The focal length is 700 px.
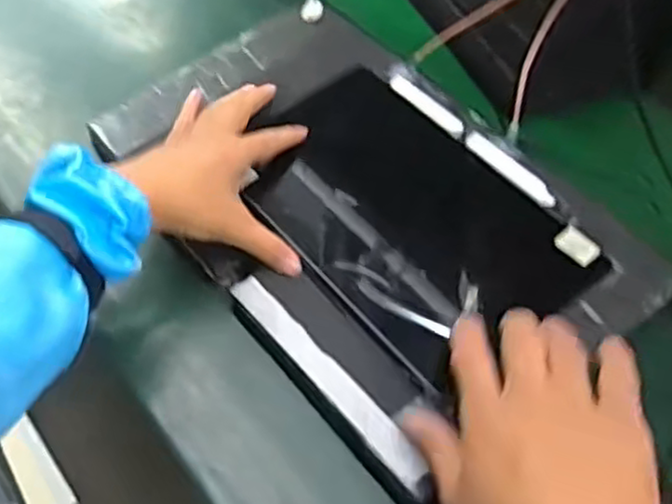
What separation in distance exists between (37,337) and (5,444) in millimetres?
250

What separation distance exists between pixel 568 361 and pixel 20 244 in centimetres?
31.6

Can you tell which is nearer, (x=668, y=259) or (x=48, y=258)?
(x=48, y=258)

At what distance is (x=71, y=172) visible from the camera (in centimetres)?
39.9

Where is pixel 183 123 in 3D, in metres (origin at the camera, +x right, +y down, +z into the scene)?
(-0.122, -0.103, 0.542)

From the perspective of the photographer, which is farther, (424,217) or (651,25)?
(424,217)

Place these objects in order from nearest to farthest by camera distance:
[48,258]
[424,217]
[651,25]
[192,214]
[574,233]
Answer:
[48,258] → [192,214] → [574,233] → [651,25] → [424,217]

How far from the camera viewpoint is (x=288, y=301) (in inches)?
20.26

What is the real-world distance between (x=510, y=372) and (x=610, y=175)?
26.5cm

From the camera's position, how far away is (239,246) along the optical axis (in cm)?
49.3

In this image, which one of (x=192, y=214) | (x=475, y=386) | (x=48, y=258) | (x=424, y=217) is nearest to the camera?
(x=48, y=258)

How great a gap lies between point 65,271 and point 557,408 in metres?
0.274

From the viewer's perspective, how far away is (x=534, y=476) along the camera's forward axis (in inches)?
14.90

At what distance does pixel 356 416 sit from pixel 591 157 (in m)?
0.313

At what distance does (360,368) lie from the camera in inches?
19.55

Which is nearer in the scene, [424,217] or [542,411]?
[542,411]

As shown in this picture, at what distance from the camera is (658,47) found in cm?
64.1

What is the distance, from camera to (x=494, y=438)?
398 millimetres

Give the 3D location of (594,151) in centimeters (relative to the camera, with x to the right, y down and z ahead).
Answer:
(20.2, -8.6, 64.6)

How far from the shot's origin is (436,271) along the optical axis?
88.6cm

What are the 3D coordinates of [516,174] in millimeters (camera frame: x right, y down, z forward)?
(130, -62, 587)

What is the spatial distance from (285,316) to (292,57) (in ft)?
0.836

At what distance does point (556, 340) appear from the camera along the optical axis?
454 millimetres
